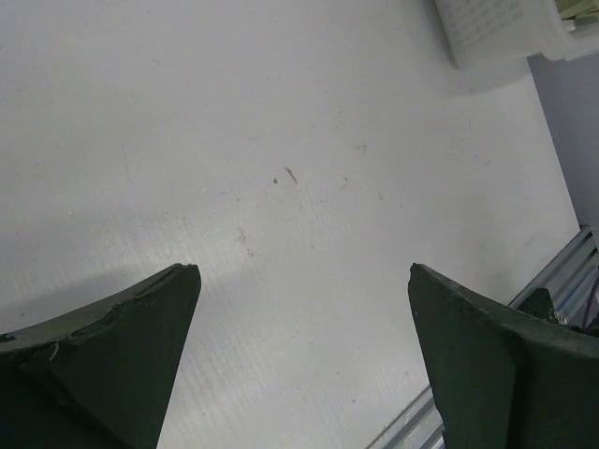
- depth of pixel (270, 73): 29.7 cm
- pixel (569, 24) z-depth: 37.2 cm
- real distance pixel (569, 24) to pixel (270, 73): 32.0 cm
